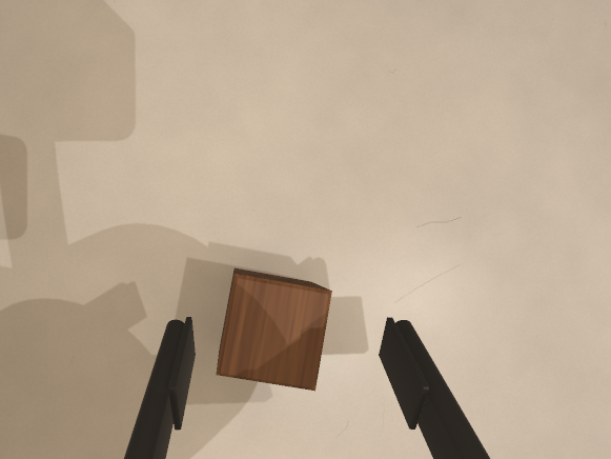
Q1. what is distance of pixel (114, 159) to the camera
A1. Somewhere near 12.7cm.

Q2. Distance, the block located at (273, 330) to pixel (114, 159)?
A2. Close to 8.9cm.

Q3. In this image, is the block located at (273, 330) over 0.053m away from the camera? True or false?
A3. True.

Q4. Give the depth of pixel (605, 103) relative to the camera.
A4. Its depth is about 17.3cm.

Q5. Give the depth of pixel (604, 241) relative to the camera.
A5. It's 16.9cm away.

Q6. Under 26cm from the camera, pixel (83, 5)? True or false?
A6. True.

